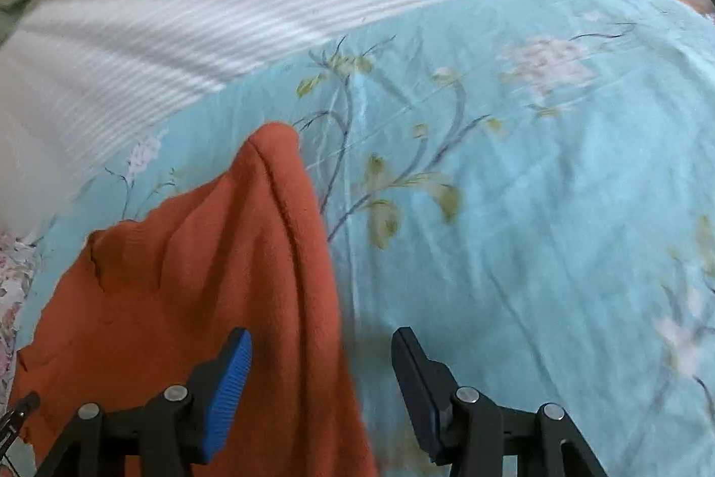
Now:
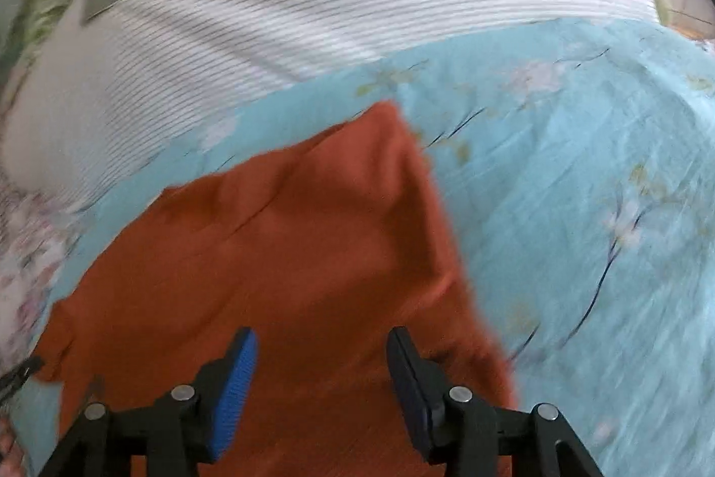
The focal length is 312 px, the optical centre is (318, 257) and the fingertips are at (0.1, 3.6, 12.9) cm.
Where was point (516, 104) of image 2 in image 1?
[532, 106]
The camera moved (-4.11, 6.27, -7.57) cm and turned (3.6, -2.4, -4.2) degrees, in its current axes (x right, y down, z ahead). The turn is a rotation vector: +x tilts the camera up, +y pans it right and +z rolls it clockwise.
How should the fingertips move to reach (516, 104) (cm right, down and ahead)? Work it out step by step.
Same point in image 1: (532, 106)
Lens distortion: too large to triangulate
Depth by eye ≈ 19.6 cm
Right of the camera ≈ 16.3 cm
Down from the camera ≈ -12.6 cm
From the fingertips = (right, down, depth) - fingertips = (16.3, -12.6, 19.6) - (0.1, 3.6, 12.9) = (16.2, -16.2, 6.7) cm
Between the fingers? no
